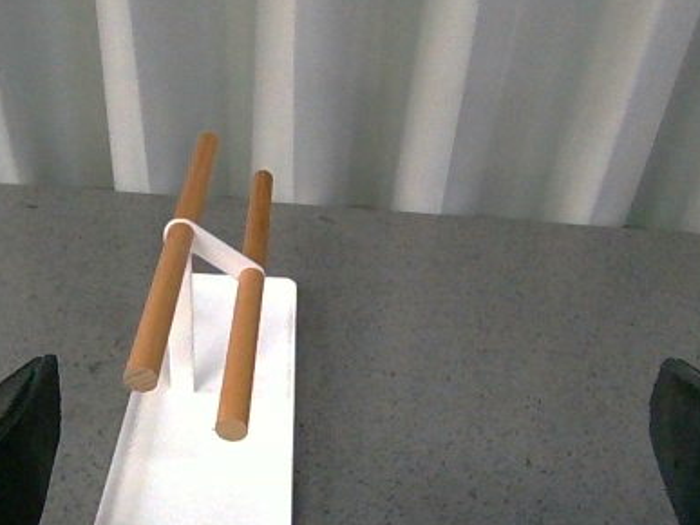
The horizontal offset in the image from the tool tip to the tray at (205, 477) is 0.05 metres left.
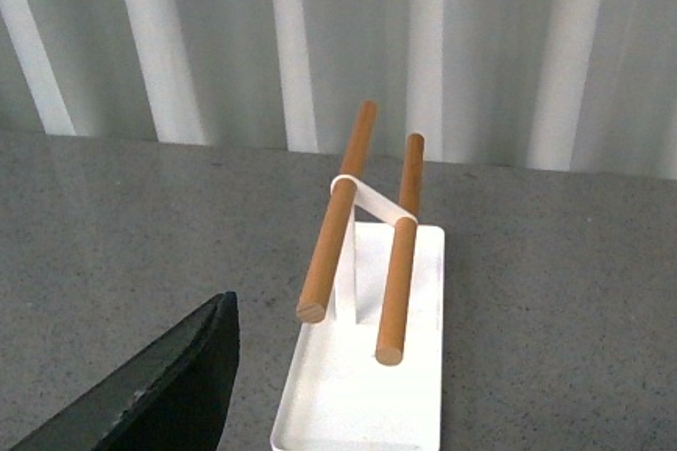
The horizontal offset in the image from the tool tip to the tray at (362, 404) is 0.06 metres left.
